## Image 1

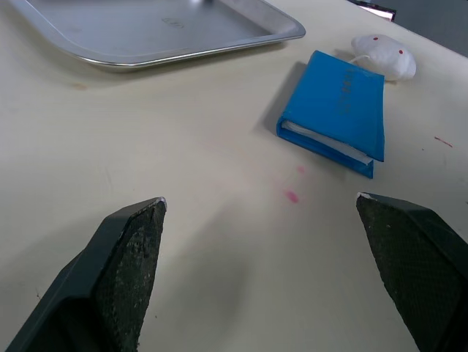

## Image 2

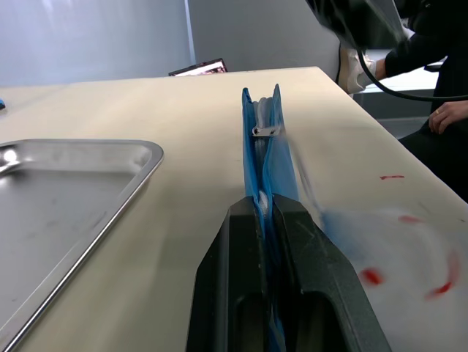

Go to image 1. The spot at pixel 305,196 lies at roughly 19.3 centimeters from the camera.
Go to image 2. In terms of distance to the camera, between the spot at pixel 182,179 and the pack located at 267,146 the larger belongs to the spot at pixel 182,179.
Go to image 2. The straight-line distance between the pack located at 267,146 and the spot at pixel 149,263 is 11.6 centimeters.
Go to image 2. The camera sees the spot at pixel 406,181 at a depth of 23.8 centimeters.
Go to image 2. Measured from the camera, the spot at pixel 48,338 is 14.2 centimeters away.
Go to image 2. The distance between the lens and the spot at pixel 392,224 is 19.5 centimeters.
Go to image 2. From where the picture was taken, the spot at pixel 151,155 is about 27.7 centimeters away.
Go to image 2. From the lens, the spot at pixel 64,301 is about 16.0 centimeters away.
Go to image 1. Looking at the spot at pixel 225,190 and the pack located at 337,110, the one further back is the pack located at 337,110.
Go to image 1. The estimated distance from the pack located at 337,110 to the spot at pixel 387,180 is 7.1 centimeters.
